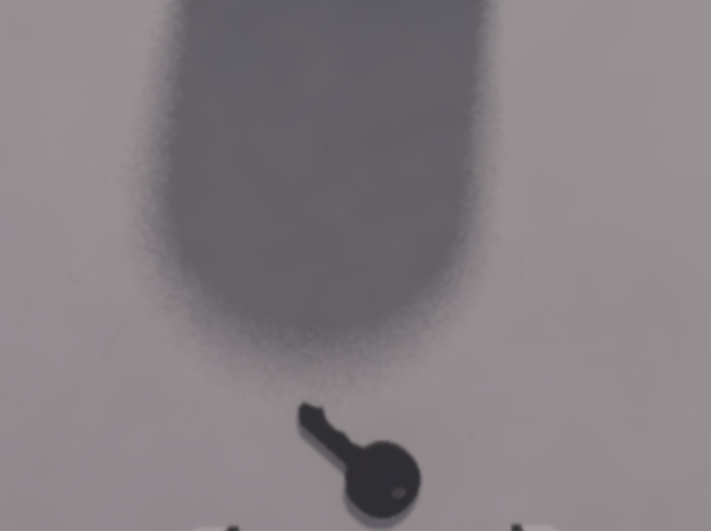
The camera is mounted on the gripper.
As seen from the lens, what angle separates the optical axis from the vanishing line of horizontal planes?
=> 84°
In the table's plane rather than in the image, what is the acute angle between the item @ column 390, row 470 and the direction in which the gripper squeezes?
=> 44°
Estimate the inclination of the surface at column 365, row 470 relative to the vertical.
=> 89°
